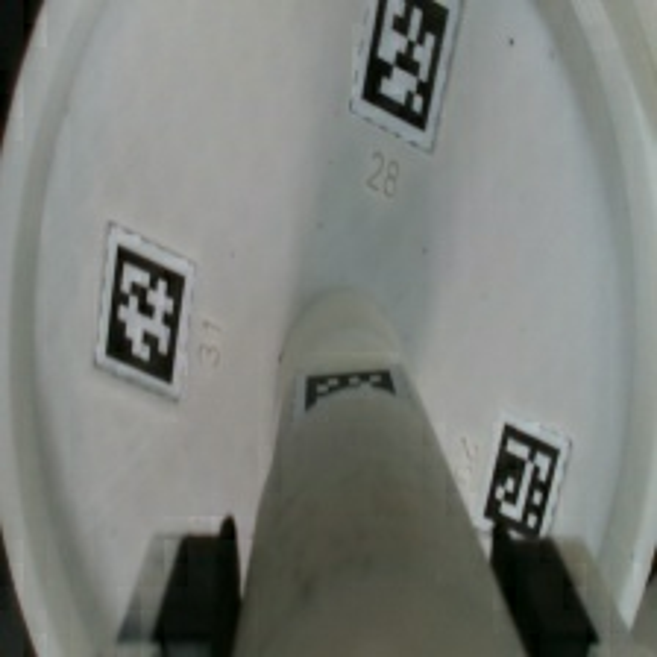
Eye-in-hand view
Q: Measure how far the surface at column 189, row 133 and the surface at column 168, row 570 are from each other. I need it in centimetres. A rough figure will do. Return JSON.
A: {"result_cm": 8}
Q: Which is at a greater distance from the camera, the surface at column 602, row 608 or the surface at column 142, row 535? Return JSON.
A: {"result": "surface at column 142, row 535"}
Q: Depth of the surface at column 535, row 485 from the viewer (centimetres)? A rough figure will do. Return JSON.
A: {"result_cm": 16}
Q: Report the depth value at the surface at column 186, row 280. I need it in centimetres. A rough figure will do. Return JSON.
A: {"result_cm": 14}
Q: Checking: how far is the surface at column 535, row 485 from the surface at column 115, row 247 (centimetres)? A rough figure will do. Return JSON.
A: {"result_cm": 14}
